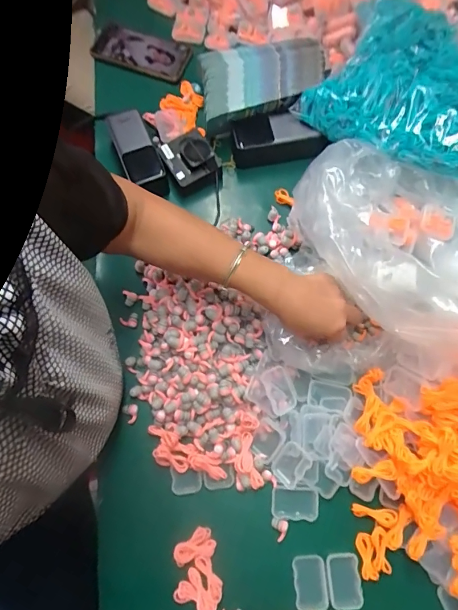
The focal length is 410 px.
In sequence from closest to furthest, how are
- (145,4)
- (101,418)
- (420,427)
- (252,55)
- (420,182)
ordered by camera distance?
(101,418) < (420,427) < (420,182) < (252,55) < (145,4)

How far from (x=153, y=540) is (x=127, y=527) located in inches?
1.49

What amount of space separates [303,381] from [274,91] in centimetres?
42.0

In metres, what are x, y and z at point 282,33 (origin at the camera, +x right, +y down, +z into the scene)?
(0.091, -0.459, 0.684)

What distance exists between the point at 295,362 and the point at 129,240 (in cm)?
24.5

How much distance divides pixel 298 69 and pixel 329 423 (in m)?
0.51

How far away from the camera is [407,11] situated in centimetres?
56.4

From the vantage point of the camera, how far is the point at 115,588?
482 millimetres

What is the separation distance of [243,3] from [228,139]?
0.27 m

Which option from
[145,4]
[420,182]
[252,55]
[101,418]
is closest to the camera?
[101,418]

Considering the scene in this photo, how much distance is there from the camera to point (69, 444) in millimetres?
377

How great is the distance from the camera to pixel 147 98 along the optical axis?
27.79 inches

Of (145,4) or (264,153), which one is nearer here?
(264,153)

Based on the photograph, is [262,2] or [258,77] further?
[262,2]

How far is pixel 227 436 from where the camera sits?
50.5 cm

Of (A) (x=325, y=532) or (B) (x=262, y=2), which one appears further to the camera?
(B) (x=262, y=2)

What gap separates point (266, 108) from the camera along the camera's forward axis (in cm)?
61.7

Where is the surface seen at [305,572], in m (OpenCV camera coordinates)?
(0.089, 0.315, 0.477)

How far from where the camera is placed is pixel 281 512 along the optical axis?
0.49 m

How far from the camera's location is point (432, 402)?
44.5 cm

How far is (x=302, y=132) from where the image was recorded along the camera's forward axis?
0.60 metres

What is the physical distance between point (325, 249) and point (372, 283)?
7.0 cm

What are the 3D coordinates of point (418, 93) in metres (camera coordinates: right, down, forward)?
(0.242, -0.271, 0.518)
